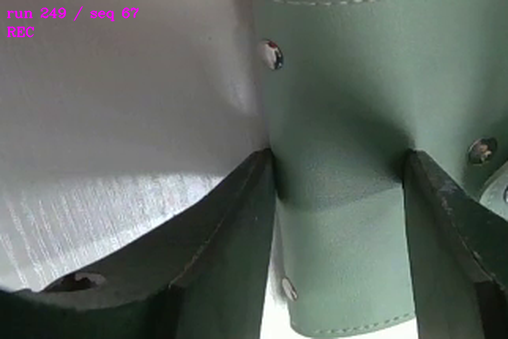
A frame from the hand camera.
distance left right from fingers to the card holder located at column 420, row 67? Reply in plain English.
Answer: The lateral shift required before the jaws line up with the card holder located at column 420, row 67 is 0.7 inches to the right.
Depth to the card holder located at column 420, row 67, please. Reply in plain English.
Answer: The card holder located at column 420, row 67 sits 5.1 inches from the camera.
